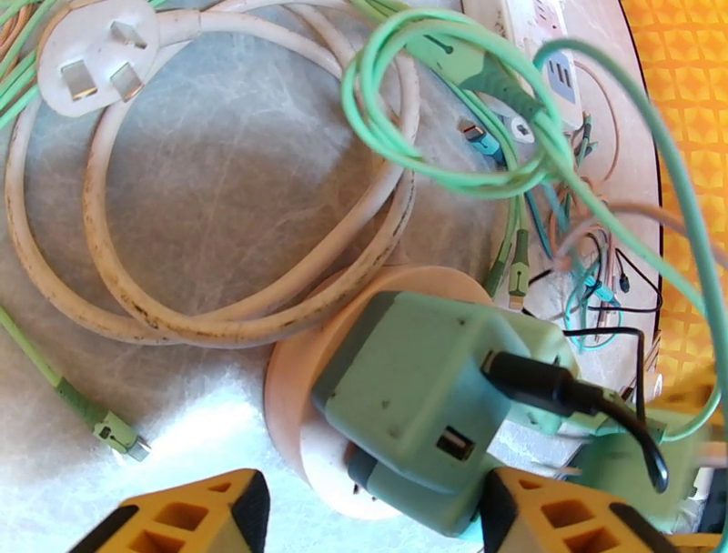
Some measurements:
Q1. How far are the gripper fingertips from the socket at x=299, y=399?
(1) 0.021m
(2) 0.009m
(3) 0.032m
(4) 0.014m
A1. 3

